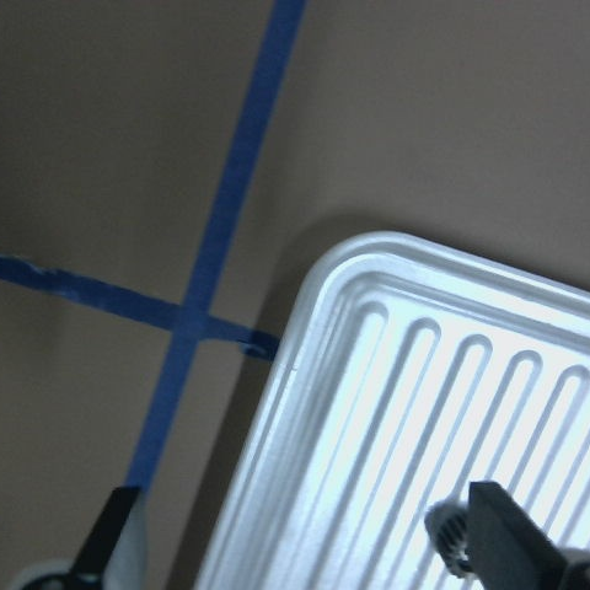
which way to nudge the arm for the ribbed metal tray at pixel (436, 368), left or right
a. left
b. right
b

tool tip to the small dark toothed gear at pixel (445, 519), distance please
a. 49 mm
b. 88 mm
b

how far forward along the gripper's axis is the ribbed metal tray at pixel (436, 368) relative to the finger tips
a. 97 mm
b. 185 mm
c. 51 mm
c

The ribbed metal tray at pixel (436, 368): does the gripper go up or down in its camera picture to point straight at it?
a. up
b. down
a

